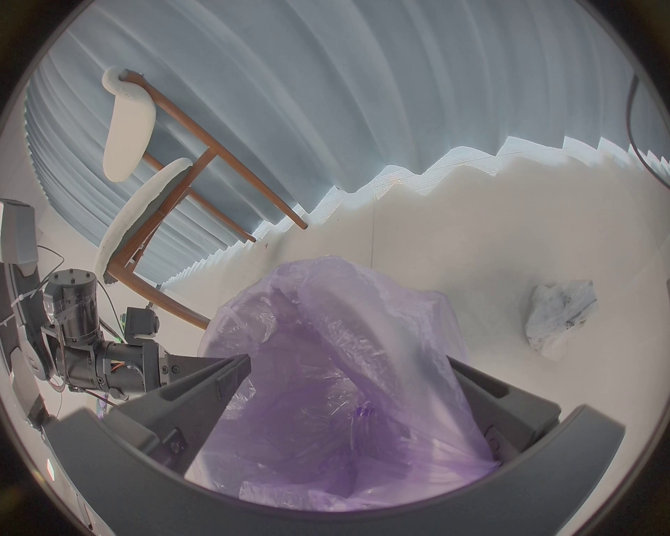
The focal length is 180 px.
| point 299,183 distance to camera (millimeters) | 587 |
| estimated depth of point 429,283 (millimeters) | 333 |
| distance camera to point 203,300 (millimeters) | 859 |
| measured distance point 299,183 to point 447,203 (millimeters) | 468 |
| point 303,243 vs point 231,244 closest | point 303,243 |
